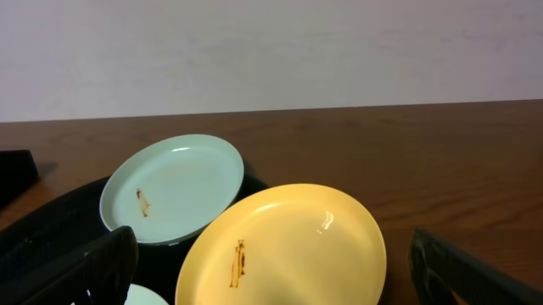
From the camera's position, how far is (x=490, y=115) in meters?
0.515

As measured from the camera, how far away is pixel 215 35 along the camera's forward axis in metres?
0.533

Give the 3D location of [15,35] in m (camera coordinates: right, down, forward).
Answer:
(-0.526, -0.242, 0.568)

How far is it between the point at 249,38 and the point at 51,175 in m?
0.423

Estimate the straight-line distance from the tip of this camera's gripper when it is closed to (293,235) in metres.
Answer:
0.198

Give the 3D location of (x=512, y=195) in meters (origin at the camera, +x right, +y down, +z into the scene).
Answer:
(0.300, 0.054, 0.335)

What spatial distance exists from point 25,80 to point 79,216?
469 millimetres

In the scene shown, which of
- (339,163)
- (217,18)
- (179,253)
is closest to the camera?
(179,253)

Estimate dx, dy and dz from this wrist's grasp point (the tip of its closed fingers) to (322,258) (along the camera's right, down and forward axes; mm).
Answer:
(50, 66, 161)

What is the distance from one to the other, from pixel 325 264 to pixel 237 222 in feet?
0.347

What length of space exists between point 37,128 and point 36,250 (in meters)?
0.445

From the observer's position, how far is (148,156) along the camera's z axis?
413 millimetres

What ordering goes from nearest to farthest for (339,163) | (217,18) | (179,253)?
(179,253) < (339,163) < (217,18)

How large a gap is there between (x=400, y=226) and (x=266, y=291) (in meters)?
0.170

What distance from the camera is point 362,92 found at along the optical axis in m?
0.578

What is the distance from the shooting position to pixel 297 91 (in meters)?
0.582

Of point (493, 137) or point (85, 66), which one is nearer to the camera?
point (493, 137)

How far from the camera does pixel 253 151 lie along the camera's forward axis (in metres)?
0.473

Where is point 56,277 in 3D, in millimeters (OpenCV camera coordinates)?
(-51, 31, 66)

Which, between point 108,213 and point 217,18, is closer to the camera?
point 108,213

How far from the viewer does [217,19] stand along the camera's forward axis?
1.696ft

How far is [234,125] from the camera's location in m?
0.559

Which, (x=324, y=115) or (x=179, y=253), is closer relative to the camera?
(x=179, y=253)

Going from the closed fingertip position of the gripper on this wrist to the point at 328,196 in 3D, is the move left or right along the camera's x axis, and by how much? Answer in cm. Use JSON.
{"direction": "right", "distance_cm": 6.3}

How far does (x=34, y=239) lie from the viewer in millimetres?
333

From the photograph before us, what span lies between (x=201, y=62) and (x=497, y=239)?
542 millimetres

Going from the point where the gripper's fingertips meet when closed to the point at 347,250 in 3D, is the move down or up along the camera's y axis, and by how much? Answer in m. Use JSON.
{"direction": "down", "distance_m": 0.056}
